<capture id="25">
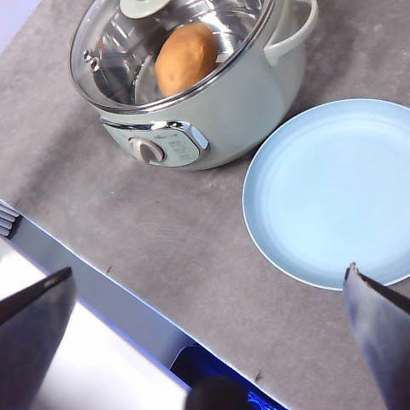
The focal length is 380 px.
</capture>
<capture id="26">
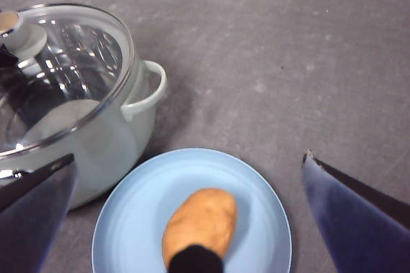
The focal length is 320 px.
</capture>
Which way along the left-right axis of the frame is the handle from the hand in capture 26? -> left
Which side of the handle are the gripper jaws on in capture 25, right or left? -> left
